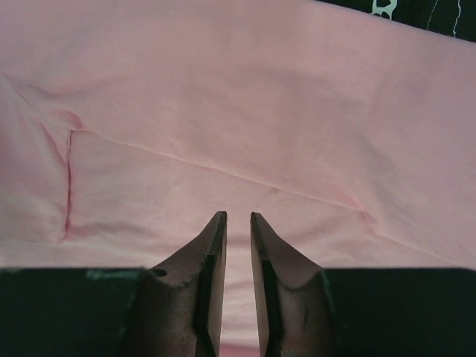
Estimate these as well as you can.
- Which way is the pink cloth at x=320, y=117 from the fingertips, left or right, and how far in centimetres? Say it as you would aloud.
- right by six centimetres
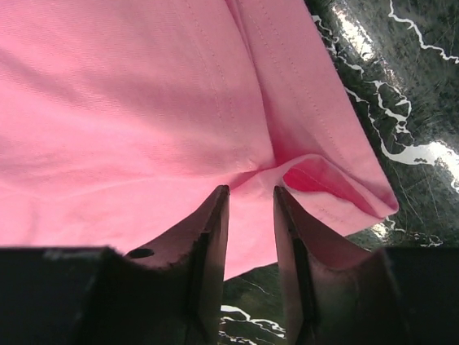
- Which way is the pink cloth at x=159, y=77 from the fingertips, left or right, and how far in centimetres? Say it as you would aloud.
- left by four centimetres
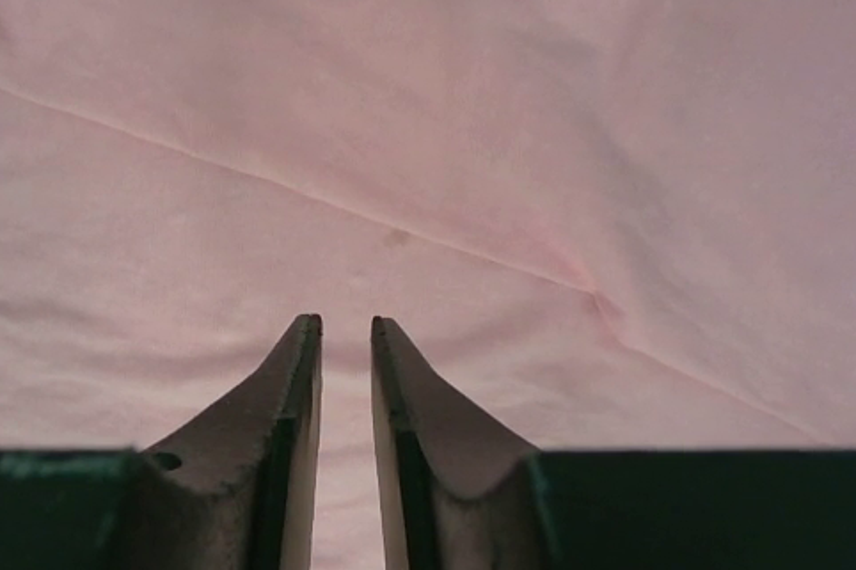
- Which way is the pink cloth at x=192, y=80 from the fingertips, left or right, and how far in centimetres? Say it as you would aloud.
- left by five centimetres
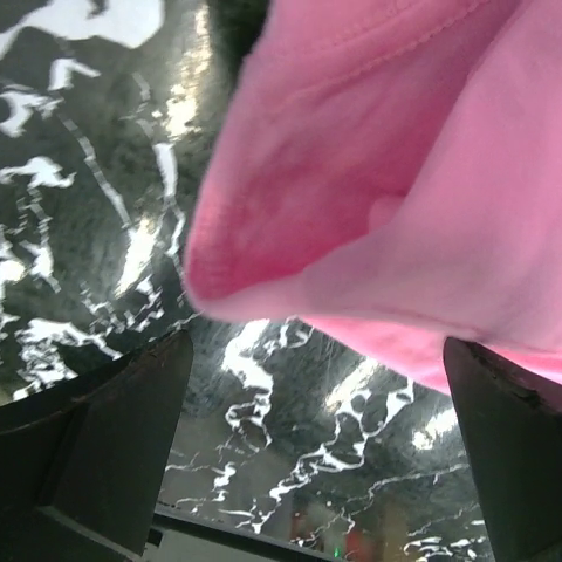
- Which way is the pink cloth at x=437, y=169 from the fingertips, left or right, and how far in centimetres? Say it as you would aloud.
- right by three centimetres
